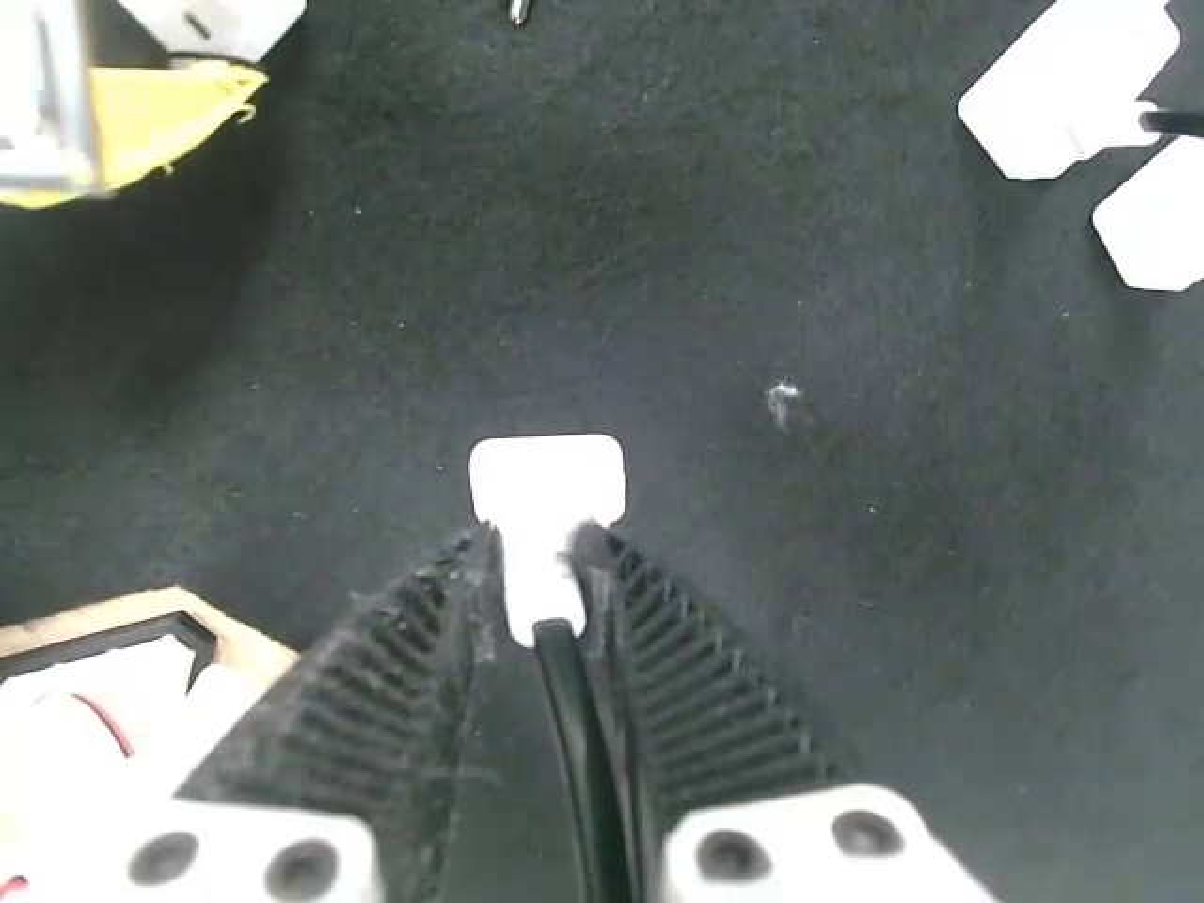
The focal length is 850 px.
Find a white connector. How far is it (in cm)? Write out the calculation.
Pixel: (548, 486)
Edges: (545, 437), (553, 618)
Size in the image = √((553 - 545)² + (618 - 437)²) = 181 px
Actual size ≈ 2.9 cm
Distance from the camera = focal length · actual size / size in the image = 850 · 2.9 / 181 = 13.6 cm
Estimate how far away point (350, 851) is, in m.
0.073
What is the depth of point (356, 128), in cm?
21.4
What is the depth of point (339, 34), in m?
0.208
